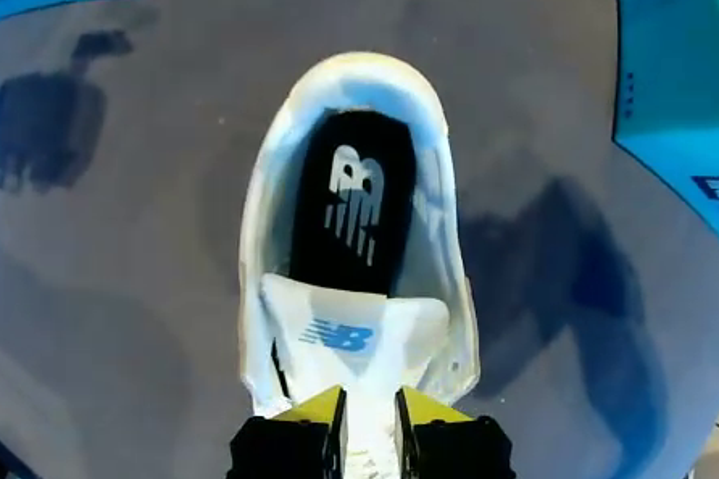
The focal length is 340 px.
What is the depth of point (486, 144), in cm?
21.5
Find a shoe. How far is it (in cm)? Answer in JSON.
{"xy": [355, 302], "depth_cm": 10.7}
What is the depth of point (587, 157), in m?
0.23
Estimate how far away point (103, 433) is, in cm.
21.7
